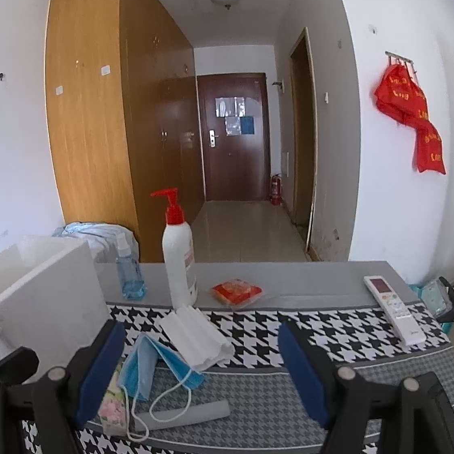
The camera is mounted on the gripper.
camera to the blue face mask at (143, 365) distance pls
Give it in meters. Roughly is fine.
It's about 0.28 meters away.
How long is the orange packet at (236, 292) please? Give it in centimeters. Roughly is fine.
Probably 9 centimeters.
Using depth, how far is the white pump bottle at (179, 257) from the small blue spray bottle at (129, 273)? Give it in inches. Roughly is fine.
5 inches or so.
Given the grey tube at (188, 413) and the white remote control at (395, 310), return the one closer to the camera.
The nearer one is the grey tube.
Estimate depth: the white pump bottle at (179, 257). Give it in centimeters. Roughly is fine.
Close to 37 centimeters.
